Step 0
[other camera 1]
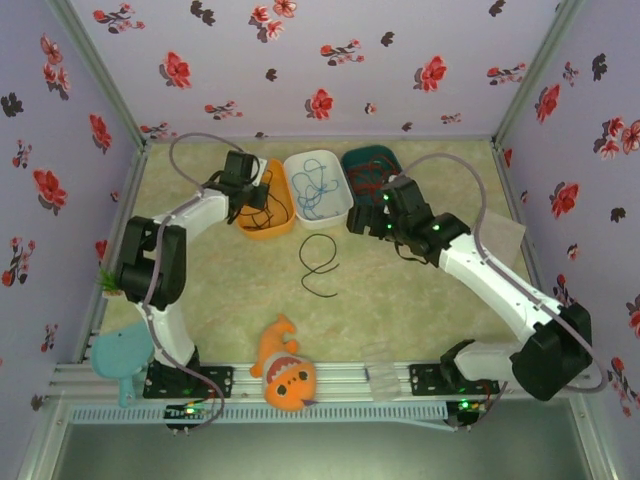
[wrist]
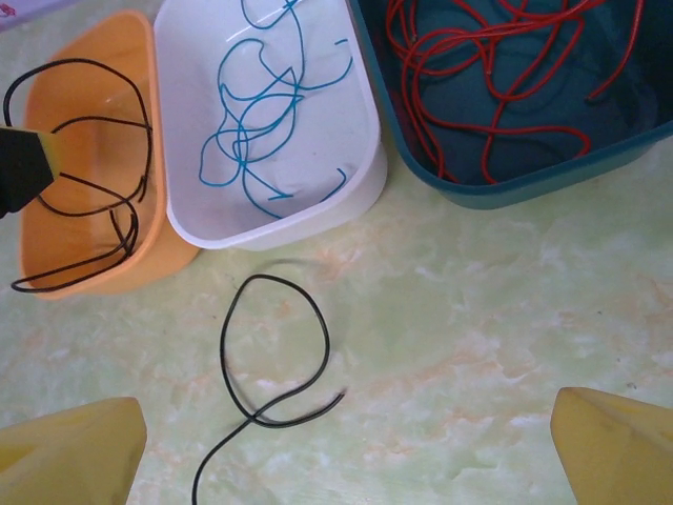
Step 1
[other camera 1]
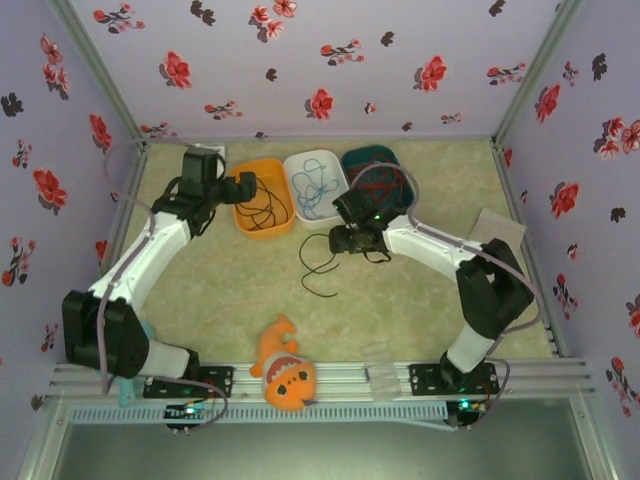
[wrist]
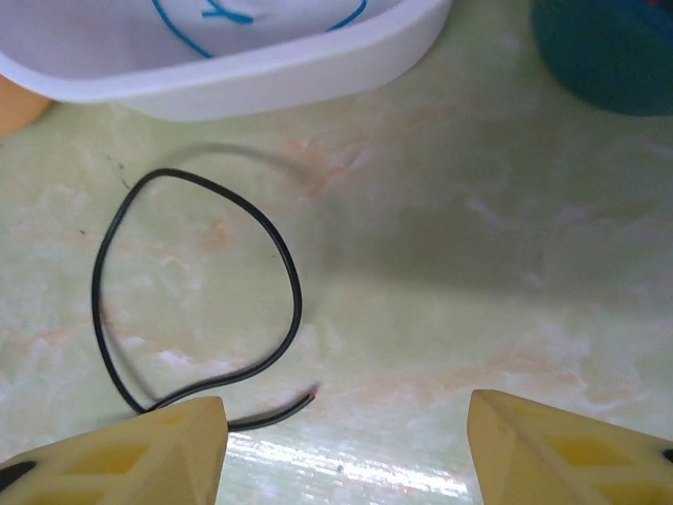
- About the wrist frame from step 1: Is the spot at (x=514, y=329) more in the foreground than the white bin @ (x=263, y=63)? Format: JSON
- {"result": false}
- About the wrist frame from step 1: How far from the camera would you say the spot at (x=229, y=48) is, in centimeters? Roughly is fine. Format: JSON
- {"result_cm": 17}
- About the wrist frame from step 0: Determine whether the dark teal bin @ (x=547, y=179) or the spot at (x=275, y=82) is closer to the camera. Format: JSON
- {"result": "dark teal bin @ (x=547, y=179)"}
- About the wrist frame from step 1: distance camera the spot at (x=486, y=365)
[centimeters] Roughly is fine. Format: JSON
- {"result_cm": 16}
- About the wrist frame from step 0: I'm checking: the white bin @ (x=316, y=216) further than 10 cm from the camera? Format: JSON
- {"result": true}
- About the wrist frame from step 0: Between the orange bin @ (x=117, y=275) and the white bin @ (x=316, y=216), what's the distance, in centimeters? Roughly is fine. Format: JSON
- {"result_cm": 16}
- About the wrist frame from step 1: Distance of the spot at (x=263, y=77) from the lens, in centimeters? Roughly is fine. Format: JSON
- {"result_cm": 11}
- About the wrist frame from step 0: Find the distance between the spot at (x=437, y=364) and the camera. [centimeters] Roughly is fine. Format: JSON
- {"result_cm": 26}
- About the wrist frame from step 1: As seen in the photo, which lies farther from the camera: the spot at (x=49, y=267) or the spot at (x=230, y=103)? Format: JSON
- {"result": "spot at (x=49, y=267)"}
